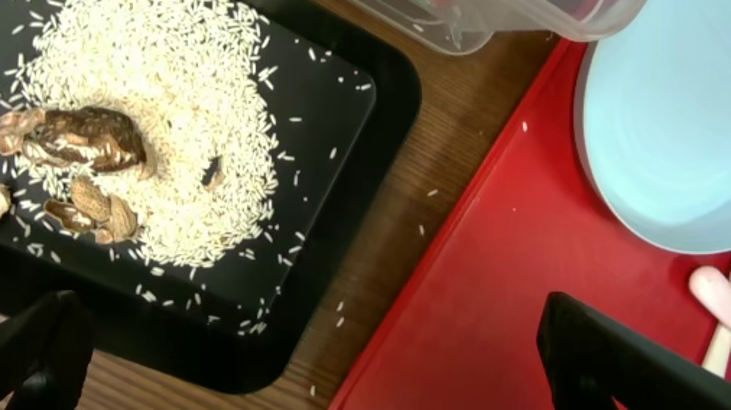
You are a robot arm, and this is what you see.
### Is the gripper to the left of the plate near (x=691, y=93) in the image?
Yes.

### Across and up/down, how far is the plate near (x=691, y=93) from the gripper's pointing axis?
Move 0.232 m to the right and 0.021 m down.

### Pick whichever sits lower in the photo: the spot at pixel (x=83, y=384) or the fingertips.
The spot at pixel (x=83, y=384) is lower in the photo.

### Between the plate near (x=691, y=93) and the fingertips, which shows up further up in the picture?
In the picture, the plate near (x=691, y=93) appears further up.

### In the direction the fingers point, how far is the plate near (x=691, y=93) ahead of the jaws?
Looks like 0.203 m.

